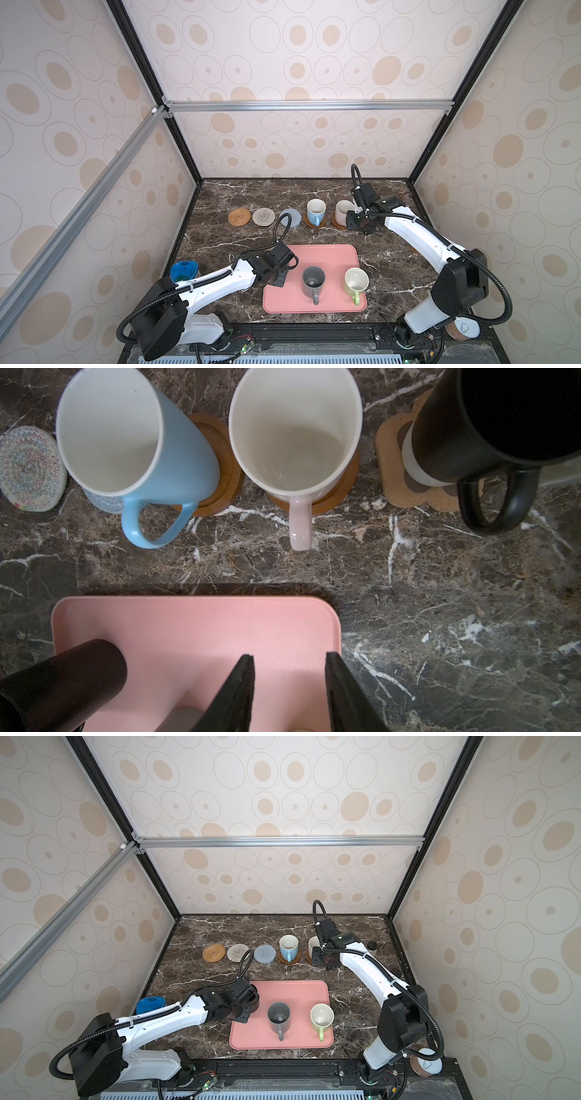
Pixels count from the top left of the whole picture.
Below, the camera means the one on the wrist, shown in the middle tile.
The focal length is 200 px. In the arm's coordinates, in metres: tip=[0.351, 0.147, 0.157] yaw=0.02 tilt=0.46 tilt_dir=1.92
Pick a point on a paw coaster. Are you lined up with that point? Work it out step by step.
Paw coaster: pixel (388, 462)
Spot straight below the gripper: (308, 589)
Gap right in the image: about 0.086 m
Gap up in the image: about 0.130 m
Image right, in the arm's axes = (cos(yaw), sin(yaw)) = (cos(0.02), sin(0.02)) = (1.000, 0.020)
Image up, in the arm's axes = (-sin(yaw), cos(yaw)) = (-0.020, 1.000)
Move = gap right * image right + gap up * image up = 0.086 * (1.000, 0.020) + 0.130 * (-0.020, 1.000) = (0.083, 0.132) m
New position = tip + move = (0.351, 0.147) + (0.083, 0.132) = (0.434, 0.279) m
Length of the move = sqrt(0.083^2 + 0.132^2) = 0.156 m
Lined up (within 0.02 m)? 0.156 >= 0.02, so no
